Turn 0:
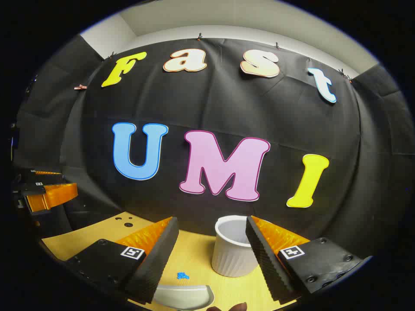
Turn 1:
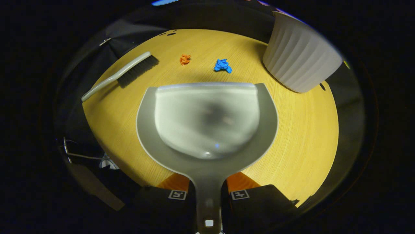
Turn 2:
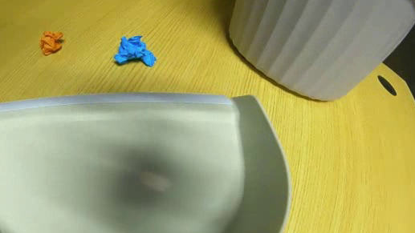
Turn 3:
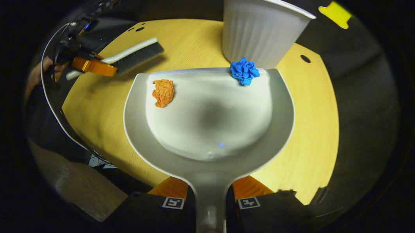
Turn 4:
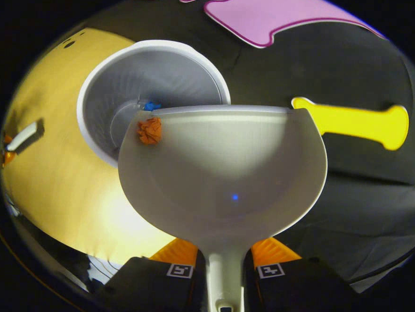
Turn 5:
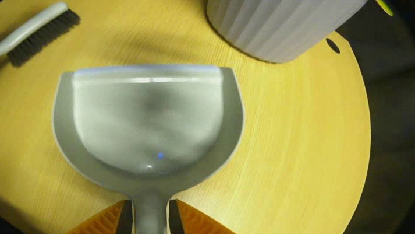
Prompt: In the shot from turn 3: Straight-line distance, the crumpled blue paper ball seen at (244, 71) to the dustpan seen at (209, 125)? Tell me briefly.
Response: Around 4.0 inches, point to point.

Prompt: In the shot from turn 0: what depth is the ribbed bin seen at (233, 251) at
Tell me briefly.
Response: Somewhere near 11.5 inches.

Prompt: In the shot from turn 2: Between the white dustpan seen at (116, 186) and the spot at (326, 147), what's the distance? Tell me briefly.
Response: Straight line: 9.5 inches.

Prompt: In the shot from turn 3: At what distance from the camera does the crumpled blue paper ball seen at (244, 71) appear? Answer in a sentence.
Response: Its depth is about 6.5 inches.

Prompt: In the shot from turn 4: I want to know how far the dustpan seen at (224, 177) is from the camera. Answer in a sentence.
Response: Its depth is about 6.7 inches.

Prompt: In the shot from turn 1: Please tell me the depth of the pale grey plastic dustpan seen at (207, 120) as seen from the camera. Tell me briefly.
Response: 6.7 inches or so.

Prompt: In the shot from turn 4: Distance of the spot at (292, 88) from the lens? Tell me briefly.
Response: Depth: 9.9 inches.

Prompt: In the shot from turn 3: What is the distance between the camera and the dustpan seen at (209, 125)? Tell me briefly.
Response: 6.6 inches.

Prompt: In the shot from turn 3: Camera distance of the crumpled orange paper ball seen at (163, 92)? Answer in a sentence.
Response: I'd say 6.7 inches.

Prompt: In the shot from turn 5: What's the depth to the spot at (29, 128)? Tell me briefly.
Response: 5.7 inches or so.

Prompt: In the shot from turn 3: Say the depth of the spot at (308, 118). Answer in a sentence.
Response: Its depth is about 9.0 inches.

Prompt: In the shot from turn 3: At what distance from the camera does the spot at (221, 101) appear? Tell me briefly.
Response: Estimated at 6.9 inches.

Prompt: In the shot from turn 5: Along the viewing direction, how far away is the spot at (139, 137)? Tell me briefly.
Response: Somewhere near 6.8 inches.

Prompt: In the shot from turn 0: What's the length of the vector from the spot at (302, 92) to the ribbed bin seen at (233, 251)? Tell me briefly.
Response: Estimated: 30.9 inches.

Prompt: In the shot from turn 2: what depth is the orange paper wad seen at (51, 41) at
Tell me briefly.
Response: Approximately 10.3 inches.

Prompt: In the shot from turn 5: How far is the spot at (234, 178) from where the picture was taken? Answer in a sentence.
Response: It's roughly 7.8 inches from the lens.

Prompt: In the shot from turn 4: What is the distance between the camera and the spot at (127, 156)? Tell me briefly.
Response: Maybe 5.9 inches.

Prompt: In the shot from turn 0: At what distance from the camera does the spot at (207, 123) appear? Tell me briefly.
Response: Roughly 22.4 inches from the viewpoint.

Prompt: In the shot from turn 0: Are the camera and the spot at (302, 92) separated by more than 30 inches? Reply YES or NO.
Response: NO.

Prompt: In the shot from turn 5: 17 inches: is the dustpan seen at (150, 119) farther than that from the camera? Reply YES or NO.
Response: NO.

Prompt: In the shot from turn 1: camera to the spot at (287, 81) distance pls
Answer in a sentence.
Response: The depth is 7.5 inches.

